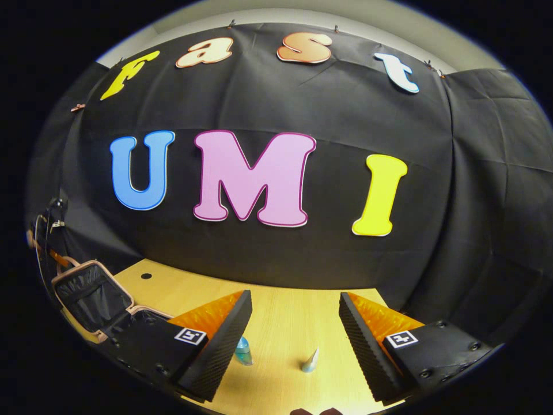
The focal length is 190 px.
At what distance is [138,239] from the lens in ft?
2.000

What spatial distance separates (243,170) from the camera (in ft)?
1.675

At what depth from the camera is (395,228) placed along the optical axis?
535 mm

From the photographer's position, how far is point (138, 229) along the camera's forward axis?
0.588 meters

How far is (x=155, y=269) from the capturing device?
2.099 feet

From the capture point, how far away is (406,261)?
1.848 ft

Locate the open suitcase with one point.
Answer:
(91,296)

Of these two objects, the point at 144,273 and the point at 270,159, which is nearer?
the point at 270,159

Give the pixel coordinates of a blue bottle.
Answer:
[242, 351]

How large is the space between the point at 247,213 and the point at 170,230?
0.308m

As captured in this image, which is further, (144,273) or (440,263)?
(144,273)

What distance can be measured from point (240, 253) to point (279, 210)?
0.214 meters

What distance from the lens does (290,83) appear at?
1.476ft

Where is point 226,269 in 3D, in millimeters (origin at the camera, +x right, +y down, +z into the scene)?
(-184, 250, 615)

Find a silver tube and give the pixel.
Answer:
[310, 361]

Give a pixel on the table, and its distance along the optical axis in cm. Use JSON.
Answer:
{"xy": [283, 310], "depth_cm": 51.4}

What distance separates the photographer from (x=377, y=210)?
0.525 m

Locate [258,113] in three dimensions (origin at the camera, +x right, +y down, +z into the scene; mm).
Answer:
(-58, -310, 475)

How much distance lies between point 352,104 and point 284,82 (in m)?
0.227

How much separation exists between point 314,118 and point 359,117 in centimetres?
14.5

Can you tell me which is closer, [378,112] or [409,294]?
[378,112]
